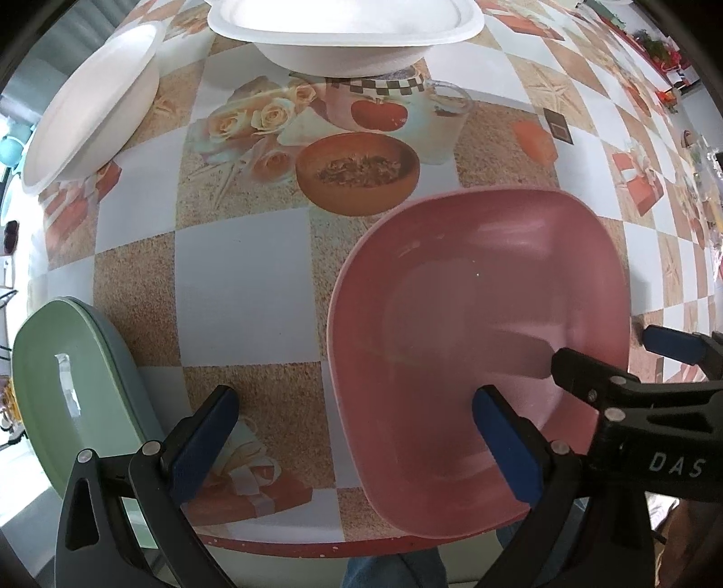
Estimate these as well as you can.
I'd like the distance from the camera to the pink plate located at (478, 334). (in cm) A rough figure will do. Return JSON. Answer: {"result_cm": 11}
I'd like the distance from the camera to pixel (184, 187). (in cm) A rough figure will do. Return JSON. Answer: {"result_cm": 11}
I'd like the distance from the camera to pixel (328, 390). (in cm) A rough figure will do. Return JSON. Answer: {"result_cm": 11}
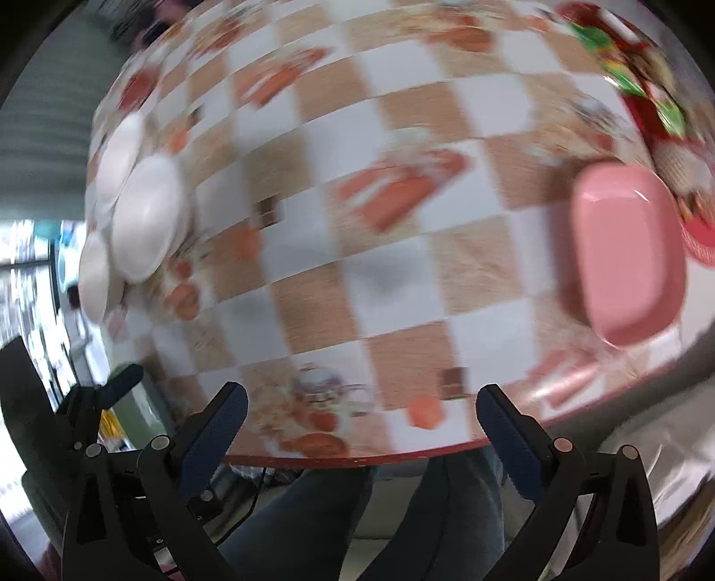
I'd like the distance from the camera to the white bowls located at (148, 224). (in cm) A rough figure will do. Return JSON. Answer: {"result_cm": 24}
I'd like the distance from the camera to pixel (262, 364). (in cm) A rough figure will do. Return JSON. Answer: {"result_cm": 24}
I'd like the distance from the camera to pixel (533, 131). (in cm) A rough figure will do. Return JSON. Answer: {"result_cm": 16}
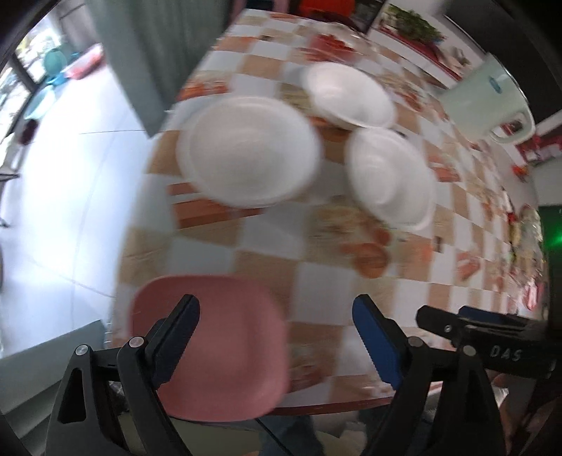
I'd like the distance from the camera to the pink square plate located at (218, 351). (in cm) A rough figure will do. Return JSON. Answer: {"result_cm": 19}
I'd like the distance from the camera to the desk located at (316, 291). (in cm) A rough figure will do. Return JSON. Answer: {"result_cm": 22}
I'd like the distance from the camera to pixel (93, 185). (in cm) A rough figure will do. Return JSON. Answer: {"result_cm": 72}
